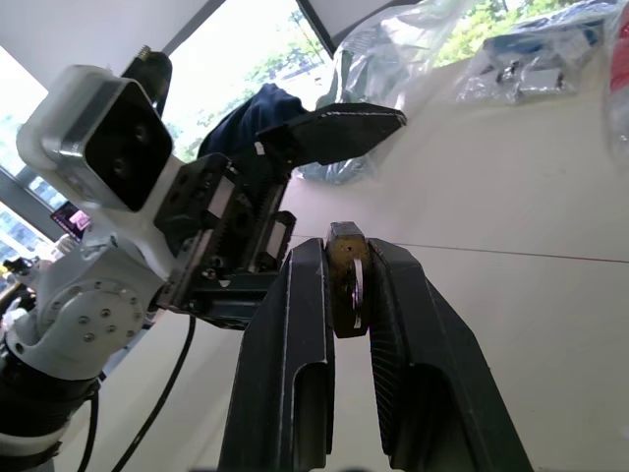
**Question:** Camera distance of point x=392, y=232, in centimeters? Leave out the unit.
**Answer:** 37.9

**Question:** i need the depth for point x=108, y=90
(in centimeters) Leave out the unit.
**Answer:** 13.1

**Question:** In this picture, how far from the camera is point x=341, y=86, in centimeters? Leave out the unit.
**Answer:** 52.0

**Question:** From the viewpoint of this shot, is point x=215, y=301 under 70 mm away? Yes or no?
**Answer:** no

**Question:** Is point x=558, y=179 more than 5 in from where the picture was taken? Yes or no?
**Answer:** yes

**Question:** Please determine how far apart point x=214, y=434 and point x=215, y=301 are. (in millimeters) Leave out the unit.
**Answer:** 258

